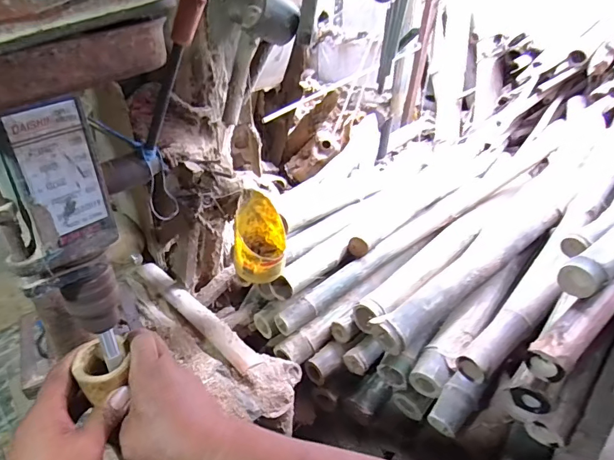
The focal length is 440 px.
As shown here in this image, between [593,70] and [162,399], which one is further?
[593,70]

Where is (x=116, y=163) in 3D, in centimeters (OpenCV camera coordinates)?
(-15.1, -5.2, 33.3)

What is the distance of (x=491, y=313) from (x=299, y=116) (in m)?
0.909

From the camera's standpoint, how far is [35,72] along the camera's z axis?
19.4 centimetres

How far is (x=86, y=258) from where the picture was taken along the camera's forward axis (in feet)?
0.939

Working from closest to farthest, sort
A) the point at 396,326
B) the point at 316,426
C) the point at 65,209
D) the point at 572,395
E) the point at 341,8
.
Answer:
the point at 65,209 < the point at 572,395 < the point at 396,326 < the point at 316,426 < the point at 341,8

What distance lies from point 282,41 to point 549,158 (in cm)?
110.3

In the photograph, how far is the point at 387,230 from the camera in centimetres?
105.4

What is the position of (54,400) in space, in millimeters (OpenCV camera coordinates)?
(-204, 138, 331)

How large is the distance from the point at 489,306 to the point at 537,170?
872 mm

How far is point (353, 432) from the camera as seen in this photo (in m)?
0.884

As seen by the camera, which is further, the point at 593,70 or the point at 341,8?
the point at 341,8

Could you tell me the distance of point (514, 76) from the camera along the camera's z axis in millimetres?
1891

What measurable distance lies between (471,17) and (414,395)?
6.428 ft

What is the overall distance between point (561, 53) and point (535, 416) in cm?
164.5

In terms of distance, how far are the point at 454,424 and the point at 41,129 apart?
0.692 metres

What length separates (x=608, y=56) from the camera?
172.5 cm

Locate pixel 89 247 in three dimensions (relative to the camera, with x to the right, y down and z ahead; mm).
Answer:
(-149, 12, 285)

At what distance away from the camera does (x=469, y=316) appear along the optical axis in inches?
33.96

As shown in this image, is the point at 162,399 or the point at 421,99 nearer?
the point at 162,399

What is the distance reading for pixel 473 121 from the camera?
206.1 cm

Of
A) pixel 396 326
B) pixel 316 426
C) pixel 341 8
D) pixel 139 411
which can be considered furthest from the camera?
pixel 341 8

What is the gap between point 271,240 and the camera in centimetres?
81.7
